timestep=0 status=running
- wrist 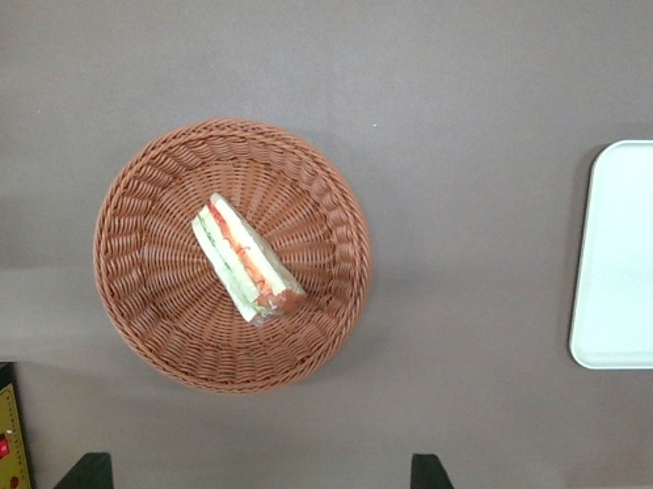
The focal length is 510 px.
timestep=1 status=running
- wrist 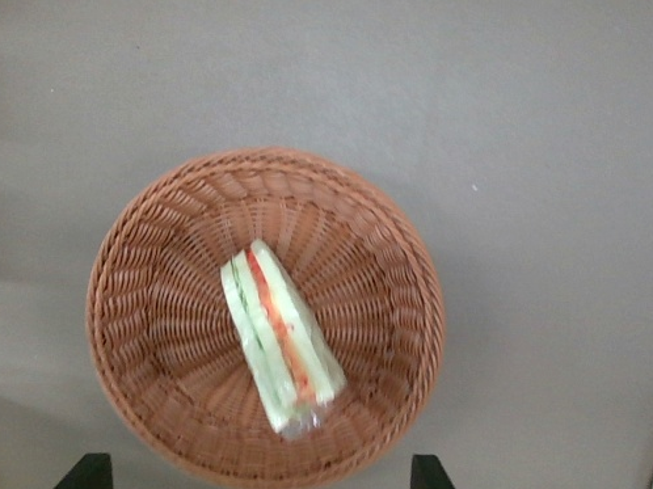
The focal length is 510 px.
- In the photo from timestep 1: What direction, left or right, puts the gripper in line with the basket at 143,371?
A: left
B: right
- A
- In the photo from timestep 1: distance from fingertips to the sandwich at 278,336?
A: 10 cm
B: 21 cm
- B
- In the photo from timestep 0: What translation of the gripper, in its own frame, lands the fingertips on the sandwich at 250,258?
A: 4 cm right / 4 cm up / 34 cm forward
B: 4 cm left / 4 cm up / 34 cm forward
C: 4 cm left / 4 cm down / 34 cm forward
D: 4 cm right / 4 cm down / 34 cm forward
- B
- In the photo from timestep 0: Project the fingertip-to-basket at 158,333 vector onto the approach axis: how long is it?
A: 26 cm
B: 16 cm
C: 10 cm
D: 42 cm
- D
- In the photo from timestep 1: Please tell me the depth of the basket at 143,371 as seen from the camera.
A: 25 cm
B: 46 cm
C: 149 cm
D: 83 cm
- B
